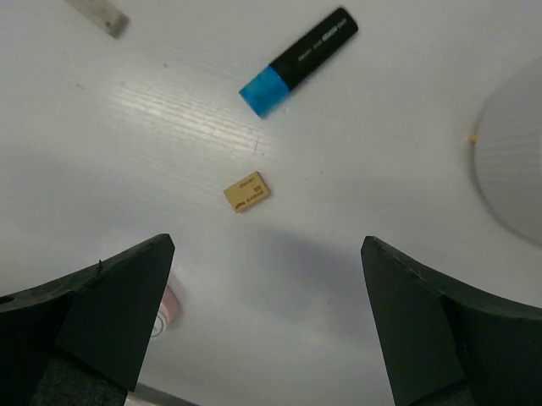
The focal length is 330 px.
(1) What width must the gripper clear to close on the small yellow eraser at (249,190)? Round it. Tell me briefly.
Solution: roughly 0.02 meters
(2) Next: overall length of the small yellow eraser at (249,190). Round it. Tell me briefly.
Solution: Maybe 0.03 meters.
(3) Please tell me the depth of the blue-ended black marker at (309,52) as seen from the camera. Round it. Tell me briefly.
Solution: 0.26 meters from the camera.
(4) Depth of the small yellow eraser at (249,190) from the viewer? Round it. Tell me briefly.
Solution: Maybe 0.27 meters.
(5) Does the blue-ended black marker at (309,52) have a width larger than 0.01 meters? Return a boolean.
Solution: true
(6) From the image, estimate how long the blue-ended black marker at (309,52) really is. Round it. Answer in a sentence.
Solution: I'd say 0.10 meters.
